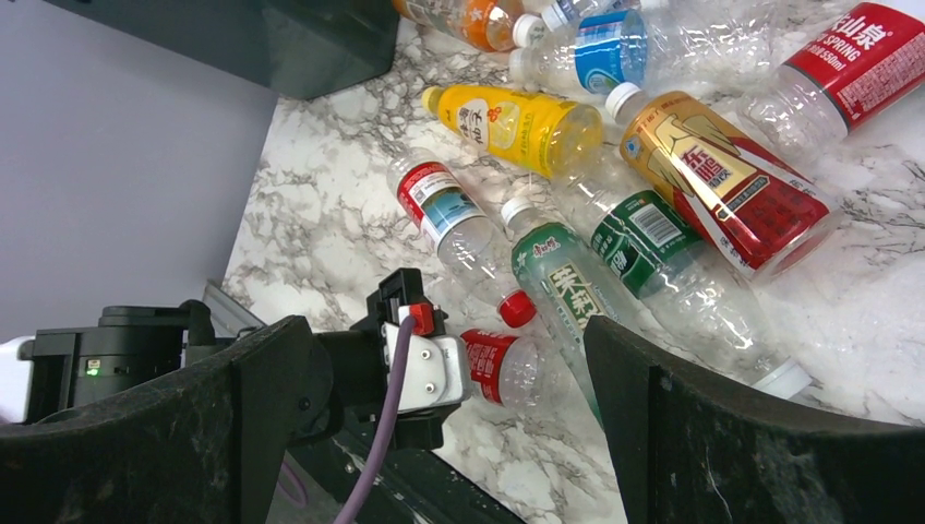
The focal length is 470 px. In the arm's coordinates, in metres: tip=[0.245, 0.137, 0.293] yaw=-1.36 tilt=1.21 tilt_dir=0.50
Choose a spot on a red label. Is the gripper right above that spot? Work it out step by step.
Red label: at (862, 60)
Where the gripper would land: (673, 352)
Gap right in the image ≈ 0.138 m
Gap up in the image ≈ 0.160 m
Image right, in the arm's axes = (cos(yaw), sin(yaw)) = (cos(-1.36), sin(-1.36)) = (0.209, -0.978)
Image up, in the arm's axes = (-sin(yaw), cos(yaw)) = (0.978, 0.209)
Move = gap right × image right + gap up × image up = 0.138 × (0.209, -0.978) + 0.160 × (0.978, 0.209) = (0.185, -0.102) m
Target = tip + move = (0.245, 0.137) + (0.185, -0.102) = (0.430, 0.035) m
Length of the move = √(0.185² + (-0.102)²) = 0.211 m
Lined up (within 0.02 m)? 0.211 ≥ 0.02, so no
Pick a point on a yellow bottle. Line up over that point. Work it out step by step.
Yellow bottle: at (538, 130)
Where the gripper would land: (673, 352)
Gap right in the image ≈ -0.068 m
Gap up in the image ≈ 0.180 m
Image right, in the arm's axes = (cos(yaw), sin(yaw)) = (cos(-1.36), sin(-1.36)) = (0.209, -0.978)
Image up, in the arm's axes = (-sin(yaw), cos(yaw)) = (0.978, 0.209)
Move = gap right × image right + gap up × image up = -0.068 × (0.209, -0.978) + 0.180 × (0.978, 0.209) = (0.162, 0.104) m
Target = tip + move = (0.245, 0.137) + (0.162, 0.104) = (0.407, 0.241) m
Length of the move = √(0.162² + 0.104²) = 0.193 m
Lined up to begin with (within 0.02 m)? 0.193 ≥ 0.02, so no
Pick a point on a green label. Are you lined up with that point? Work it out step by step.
Green label: at (644, 234)
Where the gripper would land: (673, 352)
Gap right in the image ≈ 0.005 m (measured in the arm's xy plane; from this camera angle, the point appears left of the landing spot)
Gap up in the image ≈ 0.081 m
Image right, in the arm's axes = (cos(yaw), sin(yaw)) = (cos(-1.36), sin(-1.36)) = (0.209, -0.978)
Image up, in the arm's axes = (-sin(yaw), cos(yaw)) = (0.978, 0.209)
Move = gap right × image right + gap up × image up = 0.005 × (0.209, -0.978) + 0.081 × (0.978, 0.209) = (0.080, 0.012) m
Target = tip + move = (0.245, 0.137) + (0.080, 0.012) = (0.325, 0.149) m
Length of the move = √(0.080² + 0.012²) = 0.081 m
Lined up (within 0.02 m)? 0.081 ≥ 0.02, so no
